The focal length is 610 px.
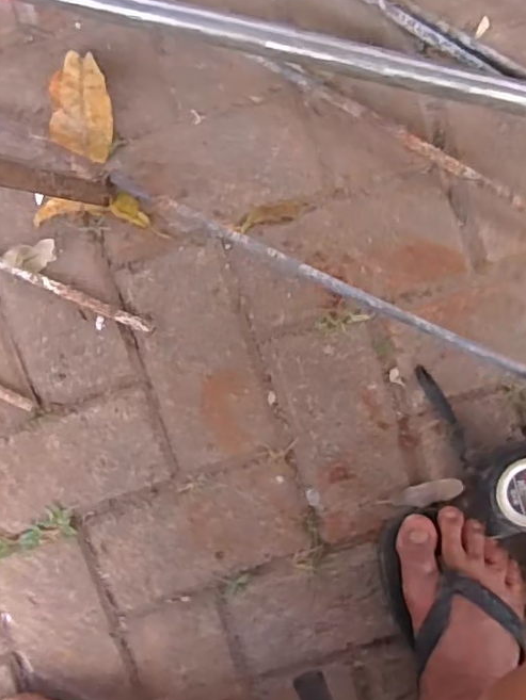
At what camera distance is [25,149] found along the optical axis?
538 mm

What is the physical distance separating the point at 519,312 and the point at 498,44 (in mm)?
232

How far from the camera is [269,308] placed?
0.556 m

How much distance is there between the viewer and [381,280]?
549mm

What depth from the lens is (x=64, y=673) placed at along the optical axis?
0.578 m

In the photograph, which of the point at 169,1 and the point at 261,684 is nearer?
the point at 169,1

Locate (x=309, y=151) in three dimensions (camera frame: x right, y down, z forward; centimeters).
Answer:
(4.1, -17.5, 54.7)

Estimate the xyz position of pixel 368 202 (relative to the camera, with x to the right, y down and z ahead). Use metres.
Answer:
(0.094, -0.130, 0.548)

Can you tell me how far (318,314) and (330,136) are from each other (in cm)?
15.7

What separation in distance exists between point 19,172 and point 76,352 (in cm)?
17.5

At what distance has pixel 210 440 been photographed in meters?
0.566

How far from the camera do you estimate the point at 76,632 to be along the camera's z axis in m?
0.577

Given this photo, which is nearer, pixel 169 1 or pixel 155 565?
pixel 169 1

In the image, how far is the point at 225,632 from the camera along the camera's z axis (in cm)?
57.3

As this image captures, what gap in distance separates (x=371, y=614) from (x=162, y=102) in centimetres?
51.0

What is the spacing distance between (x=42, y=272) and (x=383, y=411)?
13.18 inches

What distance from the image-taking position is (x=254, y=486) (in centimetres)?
56.7

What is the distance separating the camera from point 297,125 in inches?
21.42

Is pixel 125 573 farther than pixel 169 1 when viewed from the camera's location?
Yes

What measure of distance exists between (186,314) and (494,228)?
285mm

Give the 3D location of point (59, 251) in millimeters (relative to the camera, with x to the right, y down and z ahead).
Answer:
(-184, -88, 553)
